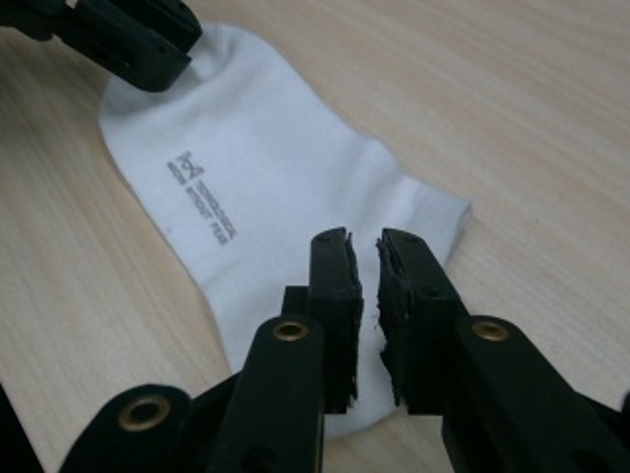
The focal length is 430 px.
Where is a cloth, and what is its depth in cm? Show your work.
Position in the image: (252, 172)
Endpoints: (209, 300), (346, 125)
Size in the image = √((346 - 209)² + (300 - 125)²) = 222 px
Real size ≈ 8.3 cm
Distance = focal length × real size / size in the image = 430 × 8.3 / 222 = 16.1 cm
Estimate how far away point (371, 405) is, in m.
0.12
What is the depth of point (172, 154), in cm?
16.9
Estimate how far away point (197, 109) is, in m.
0.18
